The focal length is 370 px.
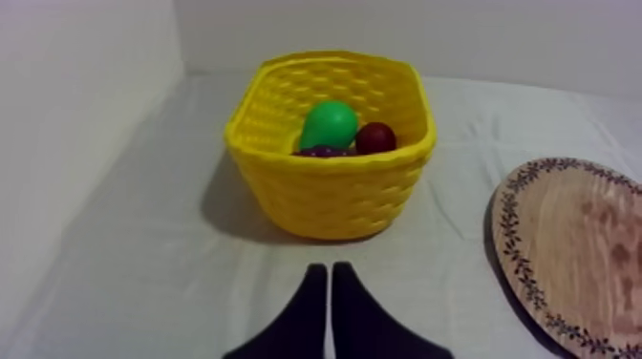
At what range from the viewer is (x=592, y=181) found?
1.240 ft

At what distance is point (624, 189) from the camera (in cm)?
36.0

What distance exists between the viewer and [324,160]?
10.65 inches

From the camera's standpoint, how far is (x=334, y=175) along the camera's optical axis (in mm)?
279

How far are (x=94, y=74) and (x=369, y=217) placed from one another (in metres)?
0.394

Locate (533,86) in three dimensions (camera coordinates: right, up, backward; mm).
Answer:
(406, 185, -602)

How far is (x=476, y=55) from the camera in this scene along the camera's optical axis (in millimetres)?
607

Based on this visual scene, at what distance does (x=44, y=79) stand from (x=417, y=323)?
45.3cm

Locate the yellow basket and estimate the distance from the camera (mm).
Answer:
(331, 196), 296 mm

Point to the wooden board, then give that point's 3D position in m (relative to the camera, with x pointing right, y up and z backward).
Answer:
[573,249], at (0.258, -0.068, -0.308)

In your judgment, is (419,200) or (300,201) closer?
(300,201)

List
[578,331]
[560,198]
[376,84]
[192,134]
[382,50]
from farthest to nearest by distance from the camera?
[382,50]
[192,134]
[376,84]
[560,198]
[578,331]

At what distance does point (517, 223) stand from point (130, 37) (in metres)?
0.580

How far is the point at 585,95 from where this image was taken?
58.5cm

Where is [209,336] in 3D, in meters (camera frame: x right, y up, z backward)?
(-0.090, -0.124, -0.271)

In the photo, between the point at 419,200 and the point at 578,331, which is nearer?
the point at 578,331

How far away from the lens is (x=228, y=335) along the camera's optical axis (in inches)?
10.73

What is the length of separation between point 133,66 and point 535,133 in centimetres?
62.1

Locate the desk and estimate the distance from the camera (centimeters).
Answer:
(142, 278), 31.7 centimeters

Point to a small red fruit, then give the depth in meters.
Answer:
(375, 138), 0.399 meters

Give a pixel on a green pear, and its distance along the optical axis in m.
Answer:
[331, 124], 0.419 m

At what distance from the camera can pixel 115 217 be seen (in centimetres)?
38.2
